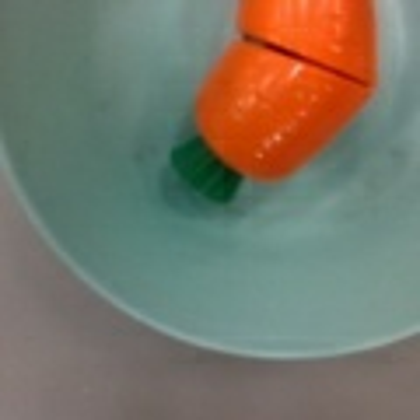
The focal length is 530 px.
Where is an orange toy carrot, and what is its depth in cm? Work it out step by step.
Pixel: (278, 96)
Opposite edges: (217, 66), (343, 125)
Span in the image = √((343 − 217)² + (125 − 66)²) = 139 px
Actual span ≈ 3.4 cm
Depth = focal length × actual span / span in the image = 530 × 3.4 / 139 = 13.0 cm
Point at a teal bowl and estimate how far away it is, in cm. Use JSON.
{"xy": [96, 96], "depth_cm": 14.2}
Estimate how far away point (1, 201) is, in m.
0.16
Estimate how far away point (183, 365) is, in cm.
19.2
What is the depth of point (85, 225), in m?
0.13
